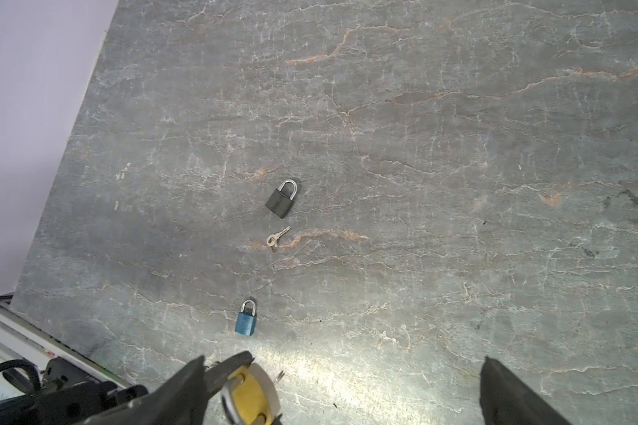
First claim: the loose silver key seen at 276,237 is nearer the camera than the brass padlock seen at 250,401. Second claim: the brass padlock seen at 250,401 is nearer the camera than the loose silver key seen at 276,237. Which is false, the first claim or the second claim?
The first claim
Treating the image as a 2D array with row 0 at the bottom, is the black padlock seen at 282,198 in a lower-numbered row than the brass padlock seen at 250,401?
No
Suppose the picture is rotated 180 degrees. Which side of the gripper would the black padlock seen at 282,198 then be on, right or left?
Right
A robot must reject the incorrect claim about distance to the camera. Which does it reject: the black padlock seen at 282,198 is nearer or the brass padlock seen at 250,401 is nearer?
The black padlock is nearer
